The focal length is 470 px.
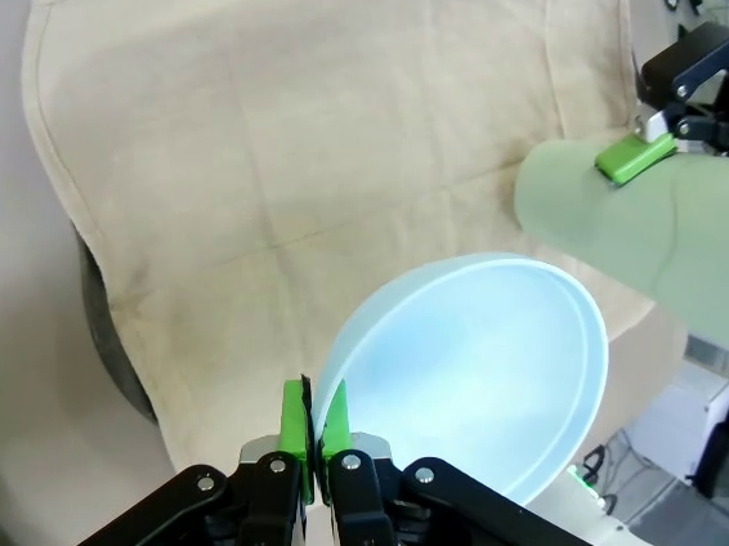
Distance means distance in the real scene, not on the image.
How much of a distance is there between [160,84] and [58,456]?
0.753 feet

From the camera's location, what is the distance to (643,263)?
194 millimetres

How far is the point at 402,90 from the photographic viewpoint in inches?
10.20

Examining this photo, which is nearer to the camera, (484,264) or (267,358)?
(484,264)

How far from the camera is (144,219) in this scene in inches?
8.74

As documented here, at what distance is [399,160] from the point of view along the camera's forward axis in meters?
0.27

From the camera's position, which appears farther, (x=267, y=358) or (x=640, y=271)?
(x=267, y=358)

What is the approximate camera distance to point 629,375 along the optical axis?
1.394 ft

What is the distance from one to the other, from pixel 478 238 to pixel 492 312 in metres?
0.14

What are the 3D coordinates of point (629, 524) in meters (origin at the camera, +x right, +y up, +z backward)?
(1.731, -1.612, -2.378)

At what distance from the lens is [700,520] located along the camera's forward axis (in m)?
2.24

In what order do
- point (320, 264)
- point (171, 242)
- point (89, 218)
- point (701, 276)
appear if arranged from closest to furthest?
point (701, 276) < point (89, 218) < point (171, 242) < point (320, 264)

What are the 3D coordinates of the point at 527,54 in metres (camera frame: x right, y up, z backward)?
(0.113, 0.150, -0.285)

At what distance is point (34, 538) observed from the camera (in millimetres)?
234

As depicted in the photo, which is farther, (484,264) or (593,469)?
(593,469)

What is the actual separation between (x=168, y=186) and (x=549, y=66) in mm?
263

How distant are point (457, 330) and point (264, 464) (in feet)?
0.28

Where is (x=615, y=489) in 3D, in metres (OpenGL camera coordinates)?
(1.402, -1.192, -2.146)

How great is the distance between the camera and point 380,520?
0.291 feet

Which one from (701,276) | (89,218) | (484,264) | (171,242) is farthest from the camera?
(171,242)

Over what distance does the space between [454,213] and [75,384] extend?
25.3cm

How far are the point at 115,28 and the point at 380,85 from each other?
150mm

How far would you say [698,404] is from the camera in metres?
1.51
